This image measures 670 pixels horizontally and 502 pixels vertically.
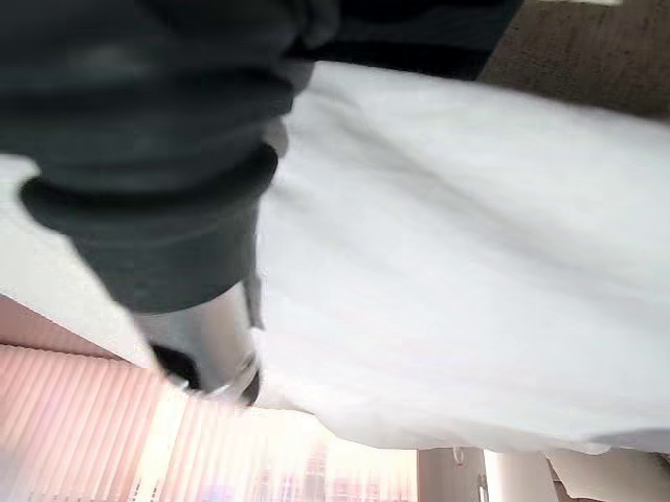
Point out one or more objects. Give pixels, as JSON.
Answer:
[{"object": "pillow", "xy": [470, 260]}]

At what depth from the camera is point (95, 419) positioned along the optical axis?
1.499 m

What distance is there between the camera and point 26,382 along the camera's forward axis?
151.8 centimetres

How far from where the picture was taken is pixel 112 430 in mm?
1493

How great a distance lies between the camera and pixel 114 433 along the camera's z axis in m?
1.488

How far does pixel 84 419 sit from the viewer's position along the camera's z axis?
1492mm

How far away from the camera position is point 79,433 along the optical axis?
146.7 centimetres

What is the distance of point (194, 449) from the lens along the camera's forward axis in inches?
59.31
